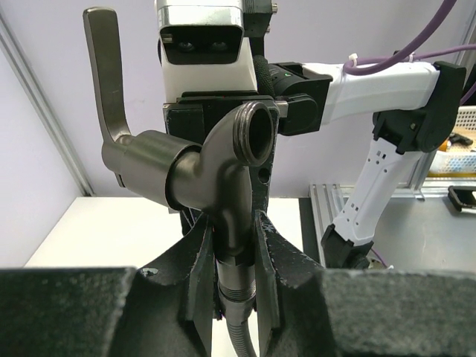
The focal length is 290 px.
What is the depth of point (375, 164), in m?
0.465
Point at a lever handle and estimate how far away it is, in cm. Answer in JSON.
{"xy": [101, 27], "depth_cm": 10.8}
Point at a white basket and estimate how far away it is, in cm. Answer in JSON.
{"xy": [447, 163], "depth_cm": 84.8}
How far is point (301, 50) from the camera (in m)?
0.643
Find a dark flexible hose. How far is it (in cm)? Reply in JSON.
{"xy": [239, 332], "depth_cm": 16.2}
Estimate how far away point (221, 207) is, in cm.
10.8
